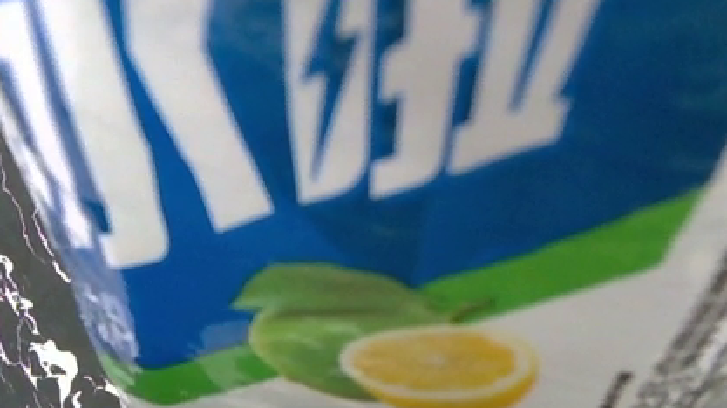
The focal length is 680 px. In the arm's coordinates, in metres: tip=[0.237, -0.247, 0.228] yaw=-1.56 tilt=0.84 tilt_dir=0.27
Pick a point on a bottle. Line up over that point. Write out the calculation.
Bottle: pixel (433, 161)
Spot straight below the gripper: (506, 287)
Gap right in the picture ≈ 0.030 m, ignoring height (the point only appears left of the landing spot because of the viewpoint)
Gap up in the picture ≈ 0.033 m
Picture right, in the arm's axes = (cos(yaw), sin(yaw)) = (cos(-1.56), sin(-1.56)) = (0.011, -1.000)
Picture up, in the arm's axes = (-sin(yaw), cos(yaw)) = (1.000, 0.011)
Move = gap right × picture right + gap up × picture up = 0.030 × (0.011, -1.000) + 0.033 × (1.000, 0.011) = (0.033, -0.030) m
Goal = tip + move = (0.237, -0.247) + (0.033, -0.030) = (0.270, -0.277) m
Length of the move = √(0.033² + (-0.030)²) = 0.045 m
Lined up already (within 0.02 m)? 0.045 ≥ 0.02, so no
